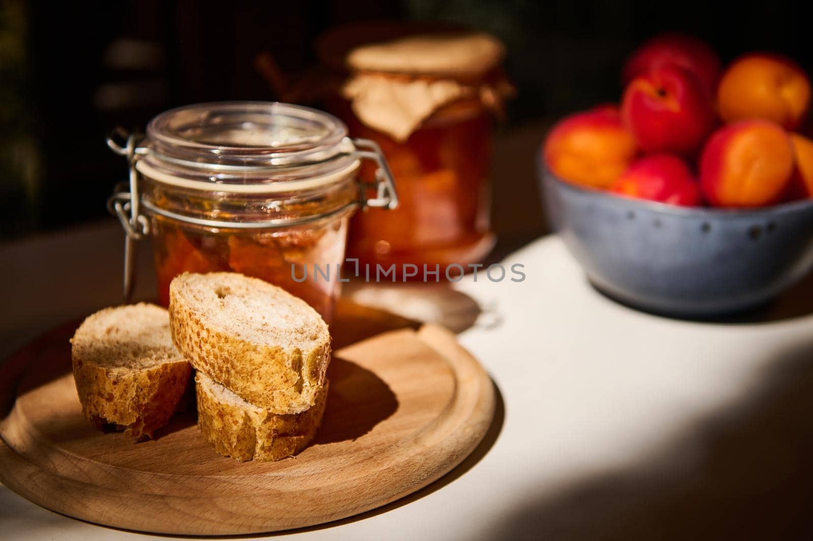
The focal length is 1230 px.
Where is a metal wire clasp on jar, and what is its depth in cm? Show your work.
Pixel: (246, 194)
Edge pixels: (117, 189), (395, 196)
Size in pixels = √((395 - 117)² + (196 - 189)²) = 278 px
True size ≈ 12.9 cm
Depth = focal length × true size / size in pixels = 1230 × 12.9 / 278 = 57.1 cm
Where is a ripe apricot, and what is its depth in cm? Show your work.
Pixel: (589, 148)
Edge pixels: (544, 157), (633, 139)
Size in pixels = √((633 - 544)² + (157 - 139)²) = 91 px
True size ≈ 5.1 cm
Depth = focal length × true size / size in pixels = 1230 × 5.1 / 91 = 68.9 cm
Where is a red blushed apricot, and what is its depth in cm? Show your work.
Pixel: (667, 110)
Edge pixels: (628, 85), (706, 135)
Size in pixels = √((706 - 628)² + (135 - 85)²) = 93 px
True size ≈ 4.9 cm
Depth = focal length × true size / size in pixels = 1230 × 4.9 / 93 = 64.8 cm
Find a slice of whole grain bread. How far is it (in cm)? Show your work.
Pixel: (250, 339)
Edge pixels: (170, 285), (322, 384)
Size in pixels = √((322 - 170)² + (384 - 285)²) = 181 px
True size ≈ 7.7 cm
Depth = focal length × true size / size in pixels = 1230 × 7.7 / 181 = 52.3 cm
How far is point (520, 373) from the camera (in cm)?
62.3
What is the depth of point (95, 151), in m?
0.88
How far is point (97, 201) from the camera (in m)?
0.93
